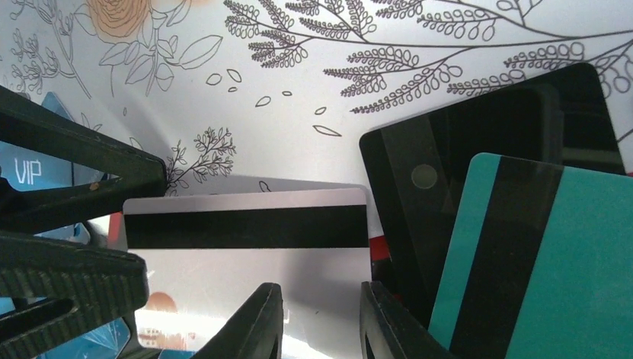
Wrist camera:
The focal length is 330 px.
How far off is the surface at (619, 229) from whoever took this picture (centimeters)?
6.7 centimeters
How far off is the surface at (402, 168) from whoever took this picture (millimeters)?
87 millimeters
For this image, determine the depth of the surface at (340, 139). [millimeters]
95 millimeters
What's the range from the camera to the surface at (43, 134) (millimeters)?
103 millimeters
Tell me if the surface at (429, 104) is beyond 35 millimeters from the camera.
Yes
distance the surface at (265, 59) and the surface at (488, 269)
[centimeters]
8.6 centimeters
